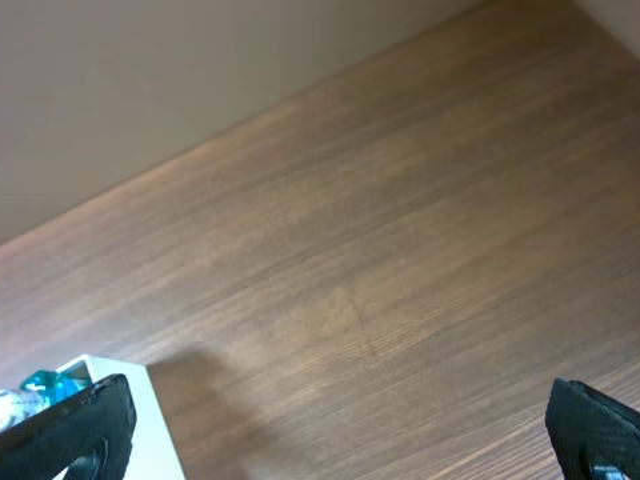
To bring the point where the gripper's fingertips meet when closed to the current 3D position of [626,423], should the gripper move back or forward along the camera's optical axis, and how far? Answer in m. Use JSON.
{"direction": "back", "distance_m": 0.027}

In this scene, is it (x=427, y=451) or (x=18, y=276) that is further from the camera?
(x=18, y=276)

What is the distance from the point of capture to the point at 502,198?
1.680ft

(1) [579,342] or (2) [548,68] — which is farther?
(2) [548,68]

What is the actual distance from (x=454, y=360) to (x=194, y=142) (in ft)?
1.50

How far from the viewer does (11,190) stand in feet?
1.87

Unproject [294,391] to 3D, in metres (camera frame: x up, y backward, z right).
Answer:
(-0.166, -0.477, -0.028)

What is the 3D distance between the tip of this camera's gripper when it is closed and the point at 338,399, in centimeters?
39.5

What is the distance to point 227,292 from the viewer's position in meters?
0.54

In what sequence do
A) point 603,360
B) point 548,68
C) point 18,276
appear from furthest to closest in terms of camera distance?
point 18,276 → point 548,68 → point 603,360

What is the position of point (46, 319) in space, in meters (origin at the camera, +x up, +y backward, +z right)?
(-0.102, -0.577, -0.350)

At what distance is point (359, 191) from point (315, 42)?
0.21 meters

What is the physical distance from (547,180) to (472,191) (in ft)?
0.30

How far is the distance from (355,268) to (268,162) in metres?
0.20

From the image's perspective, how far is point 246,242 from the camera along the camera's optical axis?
560 millimetres

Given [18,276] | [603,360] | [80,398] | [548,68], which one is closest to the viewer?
[80,398]

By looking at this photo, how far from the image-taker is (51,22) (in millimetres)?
428

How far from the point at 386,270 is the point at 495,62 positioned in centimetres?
34.2

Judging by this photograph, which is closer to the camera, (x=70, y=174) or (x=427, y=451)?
(x=427, y=451)

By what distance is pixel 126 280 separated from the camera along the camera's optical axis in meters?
0.57

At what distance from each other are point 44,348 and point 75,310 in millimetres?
57

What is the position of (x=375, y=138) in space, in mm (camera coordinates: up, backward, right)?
(138, -580, 76)

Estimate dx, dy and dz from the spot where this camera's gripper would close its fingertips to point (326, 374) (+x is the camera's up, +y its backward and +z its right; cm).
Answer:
(-11.3, -38.2, 0.1)

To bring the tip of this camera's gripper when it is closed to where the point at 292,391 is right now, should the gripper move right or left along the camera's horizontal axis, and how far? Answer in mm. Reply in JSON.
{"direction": "left", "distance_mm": 36}

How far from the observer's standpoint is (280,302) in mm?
520

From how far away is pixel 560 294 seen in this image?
1.496ft

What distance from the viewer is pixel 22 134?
20.12 inches
